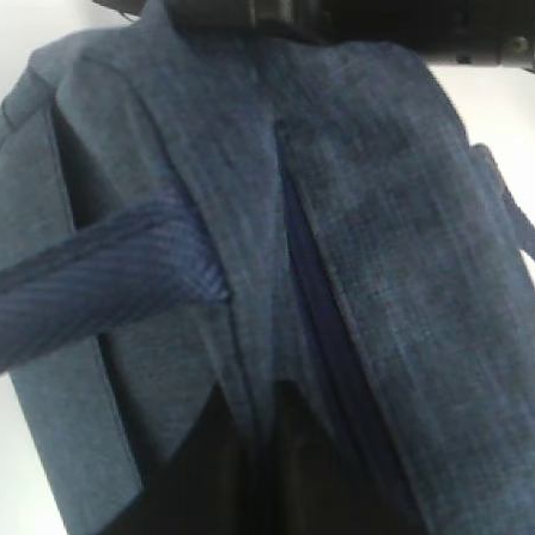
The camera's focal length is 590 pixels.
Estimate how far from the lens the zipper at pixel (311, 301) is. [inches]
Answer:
4.1
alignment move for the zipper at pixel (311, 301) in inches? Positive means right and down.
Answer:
0.4, -1.2
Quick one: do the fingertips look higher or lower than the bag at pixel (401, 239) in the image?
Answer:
lower
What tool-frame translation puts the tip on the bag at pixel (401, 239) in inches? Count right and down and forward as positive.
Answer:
1.0, -1.5, 0.0
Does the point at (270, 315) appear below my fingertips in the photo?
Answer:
no
